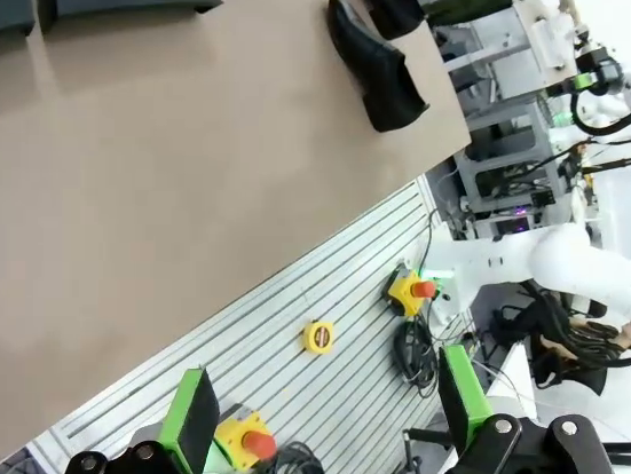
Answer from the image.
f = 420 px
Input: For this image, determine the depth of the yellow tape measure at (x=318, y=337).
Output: 0.750 meters.
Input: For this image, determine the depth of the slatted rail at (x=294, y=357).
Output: 0.727 meters.
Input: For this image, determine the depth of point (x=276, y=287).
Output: 0.721 meters.
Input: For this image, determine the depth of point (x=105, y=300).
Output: 0.393 meters.
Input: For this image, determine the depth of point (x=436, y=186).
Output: 2.728 meters.
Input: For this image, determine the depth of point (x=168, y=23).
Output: 0.473 meters.
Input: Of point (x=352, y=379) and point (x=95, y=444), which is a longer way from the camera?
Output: Point (x=352, y=379).
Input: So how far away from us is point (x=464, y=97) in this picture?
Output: 2.930 meters.
